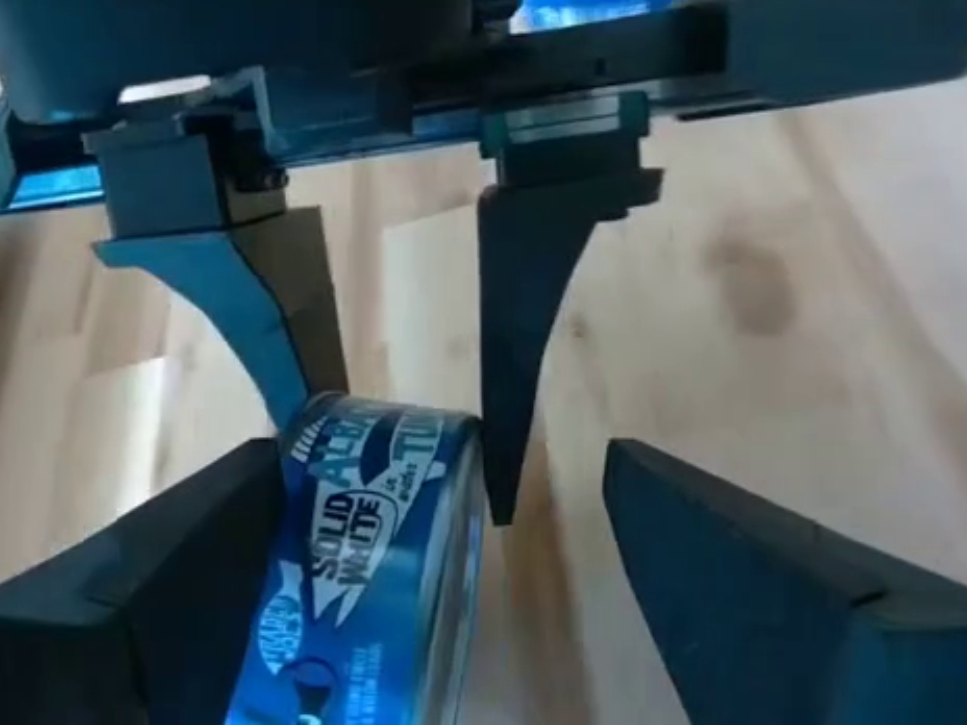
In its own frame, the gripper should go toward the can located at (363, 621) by 0.013 meters to the left and 0.013 meters down.
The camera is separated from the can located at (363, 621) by 0.097 meters.
